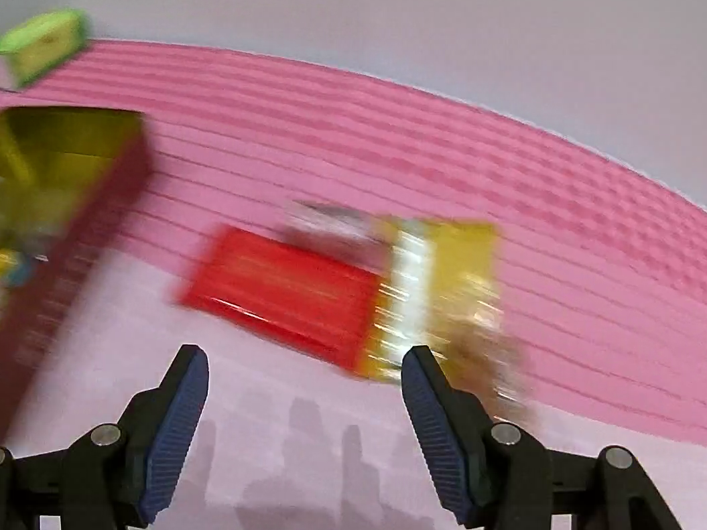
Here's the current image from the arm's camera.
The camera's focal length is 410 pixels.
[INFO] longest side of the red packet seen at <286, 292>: 99 mm
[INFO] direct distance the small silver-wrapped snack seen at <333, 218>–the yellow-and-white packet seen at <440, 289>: 68 mm
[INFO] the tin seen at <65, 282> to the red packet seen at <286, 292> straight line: 120 mm
